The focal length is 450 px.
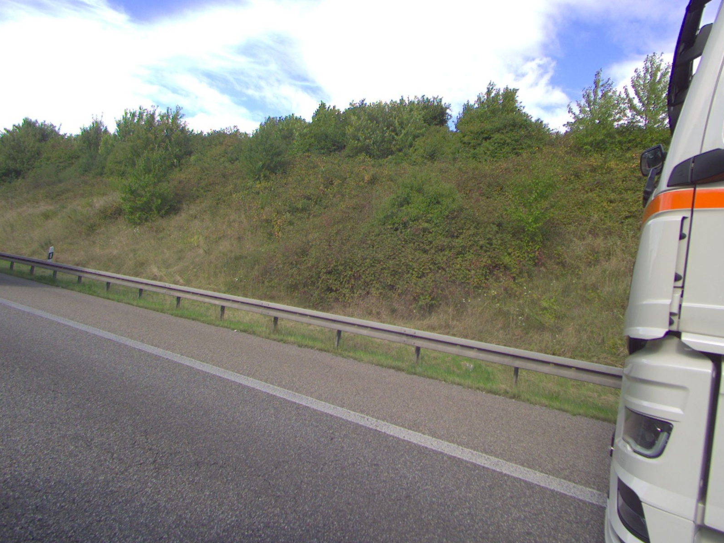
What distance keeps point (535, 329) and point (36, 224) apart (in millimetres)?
35081

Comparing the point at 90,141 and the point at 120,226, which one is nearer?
the point at 120,226

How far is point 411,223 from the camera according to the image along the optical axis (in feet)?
52.0

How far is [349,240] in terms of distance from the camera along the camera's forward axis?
59.3 ft

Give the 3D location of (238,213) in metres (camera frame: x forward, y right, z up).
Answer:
(25.13, -6.77, 3.05)

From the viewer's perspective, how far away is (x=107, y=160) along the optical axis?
47328mm

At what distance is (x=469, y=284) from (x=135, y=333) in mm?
9049

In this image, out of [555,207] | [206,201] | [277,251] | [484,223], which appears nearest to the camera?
[555,207]

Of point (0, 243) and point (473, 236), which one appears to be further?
point (0, 243)

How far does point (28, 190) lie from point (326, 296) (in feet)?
146

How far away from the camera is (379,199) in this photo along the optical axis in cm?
2058

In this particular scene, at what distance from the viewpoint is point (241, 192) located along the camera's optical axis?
89.3 feet

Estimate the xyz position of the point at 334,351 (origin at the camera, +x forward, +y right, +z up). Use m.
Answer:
(9.55, -0.58, -1.65)

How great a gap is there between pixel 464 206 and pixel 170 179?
2609 cm

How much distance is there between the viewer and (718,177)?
1800 mm

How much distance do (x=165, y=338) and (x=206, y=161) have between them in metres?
30.2

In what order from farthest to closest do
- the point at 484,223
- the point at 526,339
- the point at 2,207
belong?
the point at 2,207
the point at 484,223
the point at 526,339

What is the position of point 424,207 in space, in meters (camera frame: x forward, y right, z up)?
(15.77, 2.23, 2.19)

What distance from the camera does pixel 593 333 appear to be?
10835 millimetres

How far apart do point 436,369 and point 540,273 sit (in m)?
6.86

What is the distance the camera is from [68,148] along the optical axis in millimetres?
51704

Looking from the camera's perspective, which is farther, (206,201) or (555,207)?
(206,201)

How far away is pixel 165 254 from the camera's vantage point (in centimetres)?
2149
